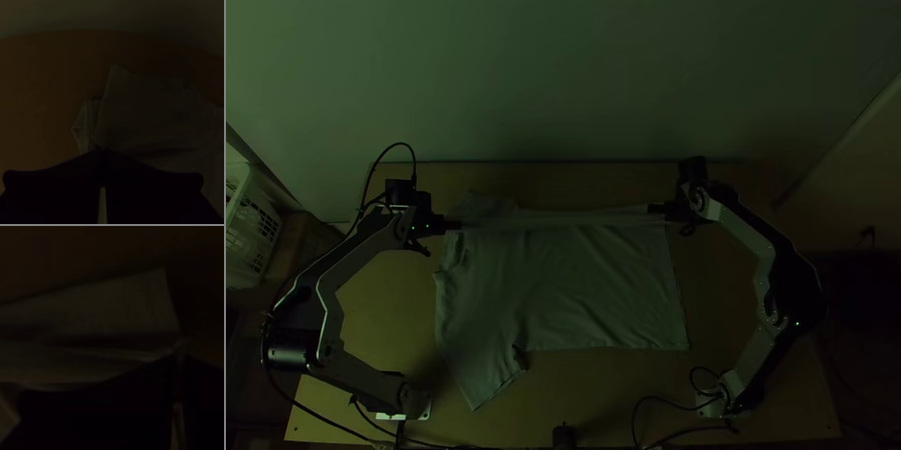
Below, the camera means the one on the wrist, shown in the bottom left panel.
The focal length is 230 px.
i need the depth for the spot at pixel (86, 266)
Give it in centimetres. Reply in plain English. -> From where the picture was taken, the spot at pixel (86, 266) is about 17.9 cm away.
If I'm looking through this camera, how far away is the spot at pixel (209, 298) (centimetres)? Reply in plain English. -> The spot at pixel (209, 298) has a depth from the camera of 14.7 cm.
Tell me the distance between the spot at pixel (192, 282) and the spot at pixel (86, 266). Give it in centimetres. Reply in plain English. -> The direct distance between the spot at pixel (192, 282) and the spot at pixel (86, 266) works out to 8.5 cm.
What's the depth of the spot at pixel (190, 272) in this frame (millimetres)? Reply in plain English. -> From the lens, the spot at pixel (190, 272) is about 153 mm away.
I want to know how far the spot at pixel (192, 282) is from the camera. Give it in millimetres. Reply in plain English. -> The spot at pixel (192, 282) has a depth from the camera of 152 mm.
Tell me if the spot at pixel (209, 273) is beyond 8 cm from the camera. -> yes
